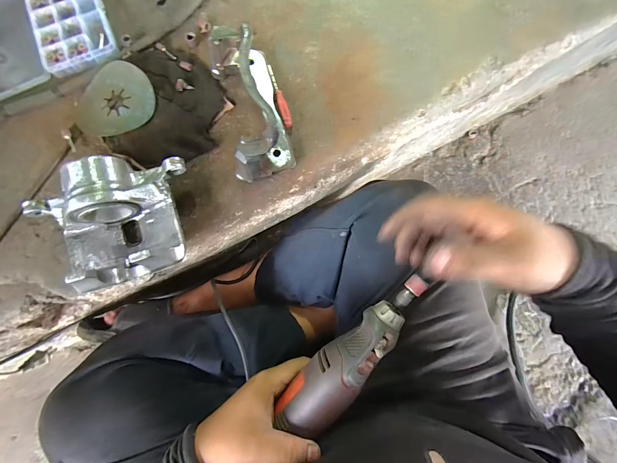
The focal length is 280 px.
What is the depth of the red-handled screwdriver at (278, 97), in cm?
37.9
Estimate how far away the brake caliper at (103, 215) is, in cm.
31.2
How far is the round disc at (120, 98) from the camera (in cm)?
37.1
